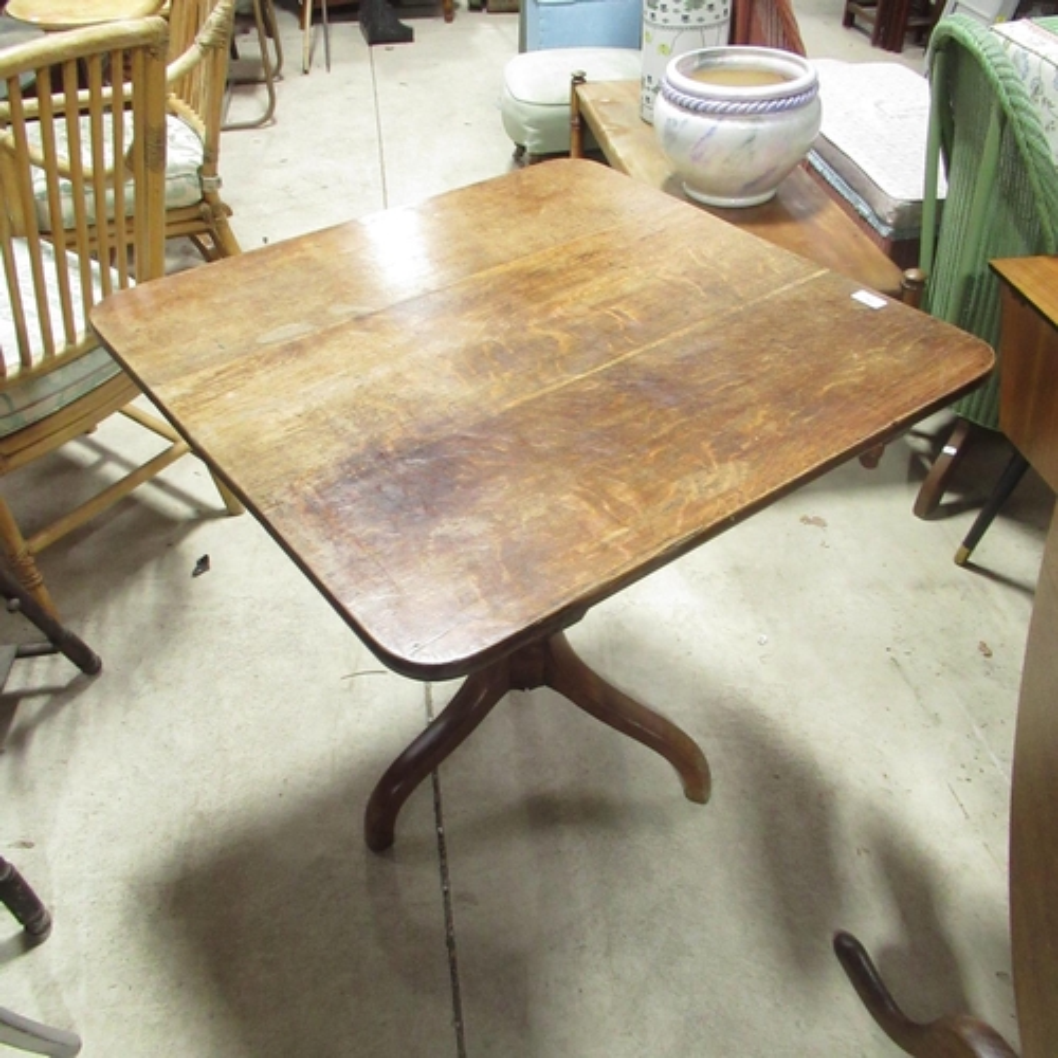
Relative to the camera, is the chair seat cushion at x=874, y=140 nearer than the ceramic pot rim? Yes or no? no
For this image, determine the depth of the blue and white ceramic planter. 6.9 feet
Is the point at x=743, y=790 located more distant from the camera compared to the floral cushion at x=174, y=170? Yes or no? no
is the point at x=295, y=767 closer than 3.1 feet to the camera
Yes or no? no
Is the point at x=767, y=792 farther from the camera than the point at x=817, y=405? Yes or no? yes
